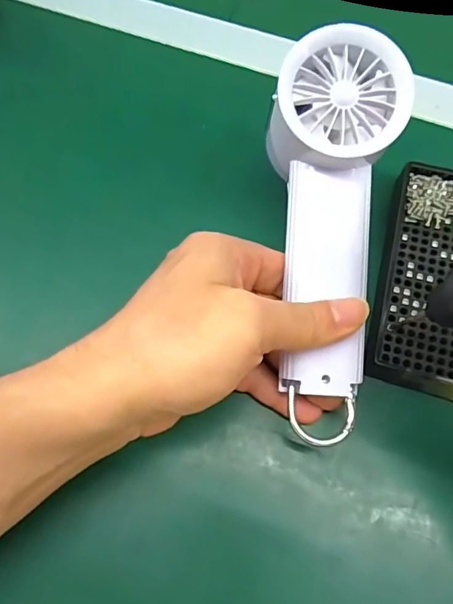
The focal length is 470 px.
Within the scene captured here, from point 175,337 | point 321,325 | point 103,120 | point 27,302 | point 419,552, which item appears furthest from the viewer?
point 103,120

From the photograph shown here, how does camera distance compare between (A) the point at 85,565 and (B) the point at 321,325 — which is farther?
(A) the point at 85,565

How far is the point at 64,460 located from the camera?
200mm

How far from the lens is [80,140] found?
0.331m

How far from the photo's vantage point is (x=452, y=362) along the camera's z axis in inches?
10.19

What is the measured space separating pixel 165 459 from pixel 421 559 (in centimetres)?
13.9

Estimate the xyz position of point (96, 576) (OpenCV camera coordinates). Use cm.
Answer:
(-6.5, 13.8, 23.8)

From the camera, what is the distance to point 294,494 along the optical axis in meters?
0.249

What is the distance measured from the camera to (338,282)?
232 millimetres

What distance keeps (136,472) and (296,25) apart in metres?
1.225

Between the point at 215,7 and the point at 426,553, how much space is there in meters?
1.185

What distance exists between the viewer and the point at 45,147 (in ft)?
1.064

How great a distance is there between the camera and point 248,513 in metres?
0.247

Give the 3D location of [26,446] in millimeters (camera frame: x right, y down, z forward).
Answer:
(-79, 57, 188)

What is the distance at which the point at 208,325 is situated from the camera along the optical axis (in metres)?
0.181

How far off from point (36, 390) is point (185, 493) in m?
0.106

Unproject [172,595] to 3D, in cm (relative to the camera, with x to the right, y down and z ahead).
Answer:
(-2.7, 14.6, 23.6)

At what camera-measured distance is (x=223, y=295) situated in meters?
0.185

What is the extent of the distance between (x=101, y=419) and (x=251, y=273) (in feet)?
0.313

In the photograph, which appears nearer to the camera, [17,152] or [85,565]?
[85,565]

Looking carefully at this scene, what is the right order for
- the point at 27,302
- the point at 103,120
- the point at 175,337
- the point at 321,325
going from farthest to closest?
the point at 103,120, the point at 27,302, the point at 321,325, the point at 175,337

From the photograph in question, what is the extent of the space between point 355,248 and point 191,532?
16.7 cm

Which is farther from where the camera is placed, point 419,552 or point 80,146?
point 80,146
